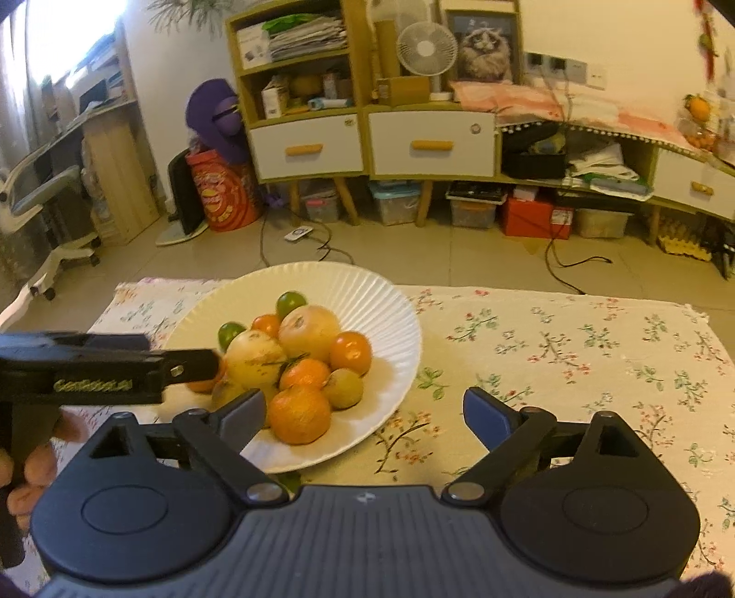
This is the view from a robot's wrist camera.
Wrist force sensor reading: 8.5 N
[request] Can you tell if the spot at (349, 287) is more than 200 millimetres away from the camera? Yes or no?
[reply] Yes
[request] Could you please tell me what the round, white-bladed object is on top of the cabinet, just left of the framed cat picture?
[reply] It is a small electric fan.
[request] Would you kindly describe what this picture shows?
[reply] A gripper is held over a table with a patterned cover and a plate of assorted fruit, in a room with cabinets, shelves and a desk chair in the background.
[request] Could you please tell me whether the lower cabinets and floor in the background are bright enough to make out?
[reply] Yes, they are bright enough.
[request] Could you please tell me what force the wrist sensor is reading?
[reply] The wrist force sensor is reading 8.5 N.
